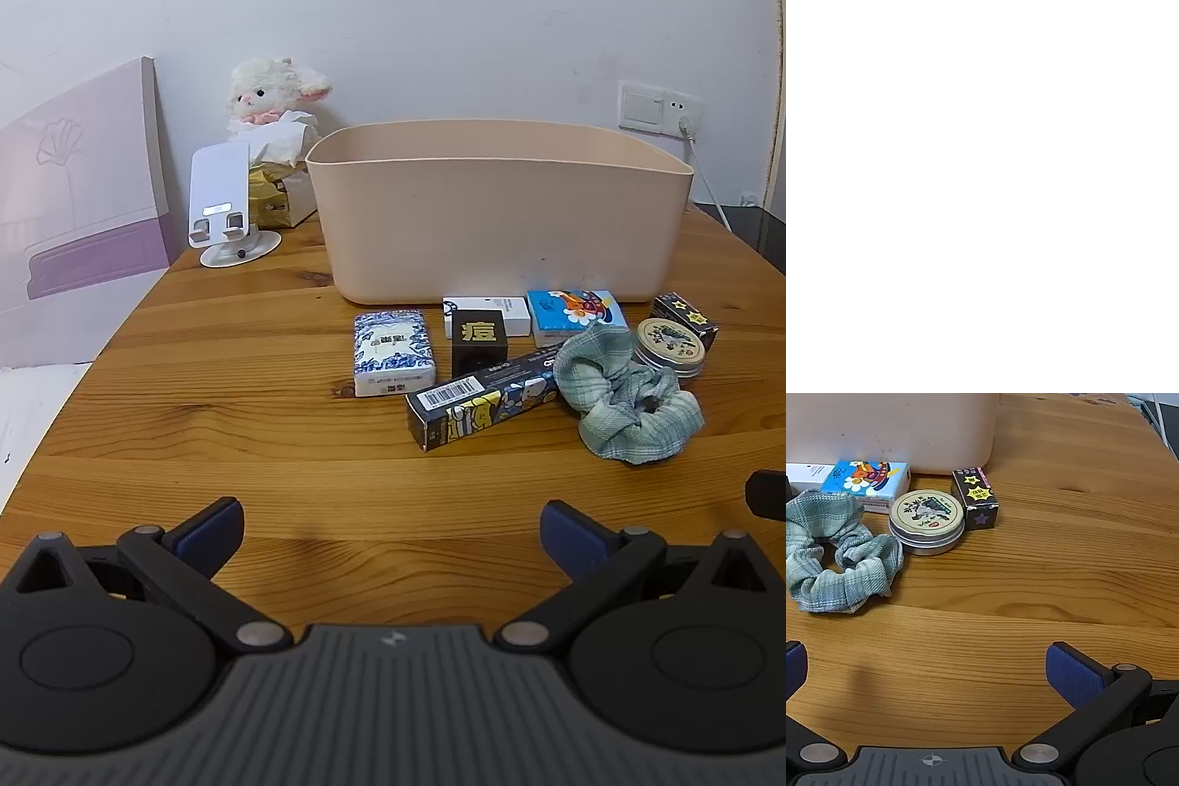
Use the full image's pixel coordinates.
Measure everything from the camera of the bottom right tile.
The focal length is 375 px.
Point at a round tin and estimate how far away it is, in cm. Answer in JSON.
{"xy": [927, 522], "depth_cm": 25.4}
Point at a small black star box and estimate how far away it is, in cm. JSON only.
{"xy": [975, 498], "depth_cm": 27.0}
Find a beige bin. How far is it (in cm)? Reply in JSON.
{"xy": [860, 393], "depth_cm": 26.6}
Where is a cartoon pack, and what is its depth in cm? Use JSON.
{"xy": [870, 483], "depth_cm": 28.7}
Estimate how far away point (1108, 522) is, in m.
0.287
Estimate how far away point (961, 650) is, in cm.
20.6
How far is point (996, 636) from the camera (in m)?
0.212
